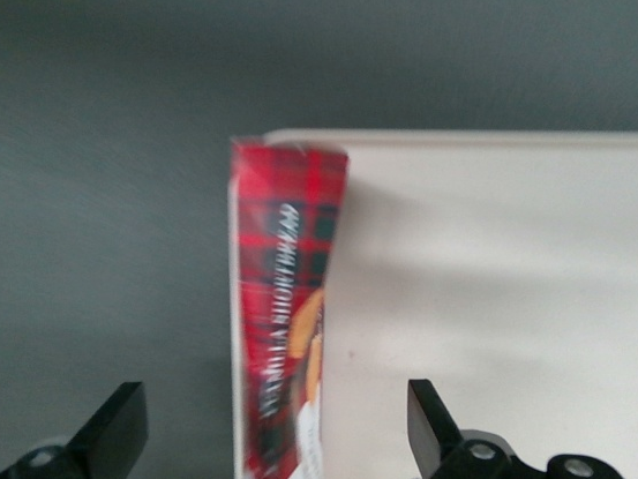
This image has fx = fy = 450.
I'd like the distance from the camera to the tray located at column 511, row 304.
27.5 cm.
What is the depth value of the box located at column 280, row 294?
Maybe 15.4 cm.
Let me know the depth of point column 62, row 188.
24.8 cm from the camera.
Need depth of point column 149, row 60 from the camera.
The depth is 24.8 cm.
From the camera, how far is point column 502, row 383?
Around 27.8 cm.
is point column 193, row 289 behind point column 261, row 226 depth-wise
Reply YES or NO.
YES
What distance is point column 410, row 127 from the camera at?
Roughly 26.5 cm.
